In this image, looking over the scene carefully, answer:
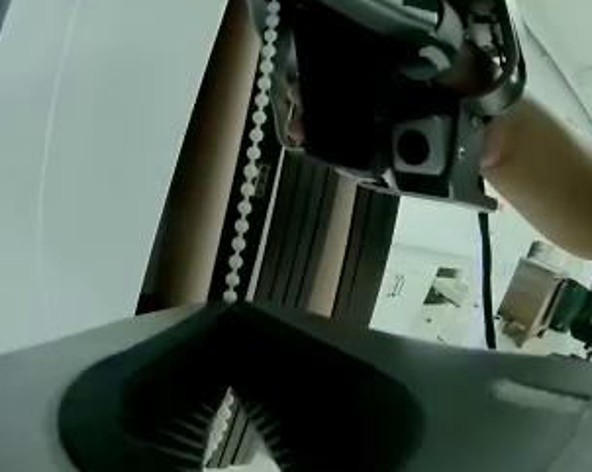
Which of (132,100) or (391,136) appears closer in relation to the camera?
(391,136)

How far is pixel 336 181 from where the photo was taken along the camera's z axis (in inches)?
23.10

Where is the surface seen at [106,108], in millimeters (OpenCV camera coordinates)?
(-204, -134, 256)

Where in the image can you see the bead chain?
(261, 118)

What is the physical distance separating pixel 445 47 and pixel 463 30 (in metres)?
0.029

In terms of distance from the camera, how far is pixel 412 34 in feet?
0.333

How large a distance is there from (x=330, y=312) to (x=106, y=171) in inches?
23.01

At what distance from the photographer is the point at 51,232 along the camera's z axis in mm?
279

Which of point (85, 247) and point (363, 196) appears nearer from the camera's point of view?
point (85, 247)

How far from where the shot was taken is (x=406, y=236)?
1390 millimetres

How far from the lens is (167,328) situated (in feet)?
0.284

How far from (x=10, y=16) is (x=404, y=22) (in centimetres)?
37.8

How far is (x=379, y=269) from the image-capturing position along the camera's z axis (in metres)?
0.734

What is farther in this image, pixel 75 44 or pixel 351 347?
pixel 75 44

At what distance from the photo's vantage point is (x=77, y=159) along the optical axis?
263mm

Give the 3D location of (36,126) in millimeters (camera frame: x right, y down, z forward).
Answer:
(-280, -109, 226)

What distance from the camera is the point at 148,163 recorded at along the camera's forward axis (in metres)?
0.303
